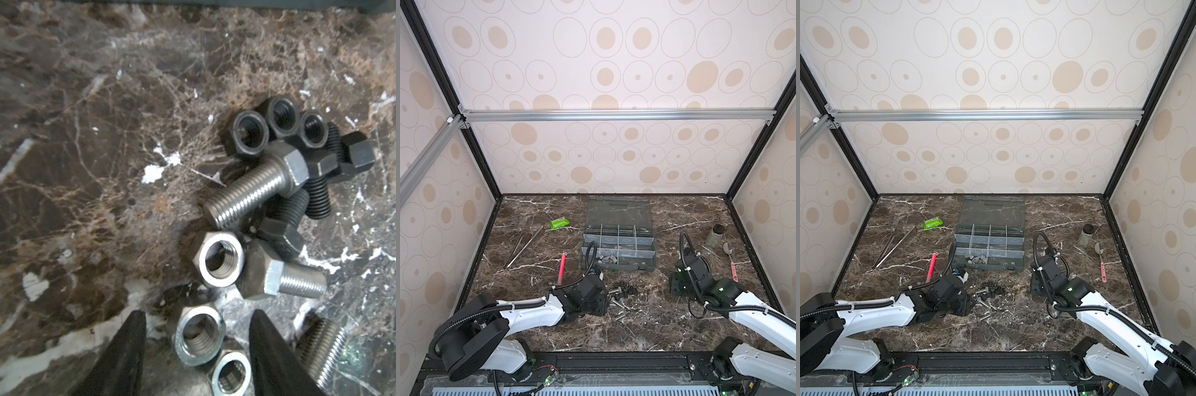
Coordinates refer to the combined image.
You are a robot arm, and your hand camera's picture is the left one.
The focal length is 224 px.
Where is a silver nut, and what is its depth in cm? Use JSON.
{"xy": [199, 334], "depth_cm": 10.6}
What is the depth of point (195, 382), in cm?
10.8
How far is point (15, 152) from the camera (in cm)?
8.7
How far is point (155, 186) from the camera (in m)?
0.105
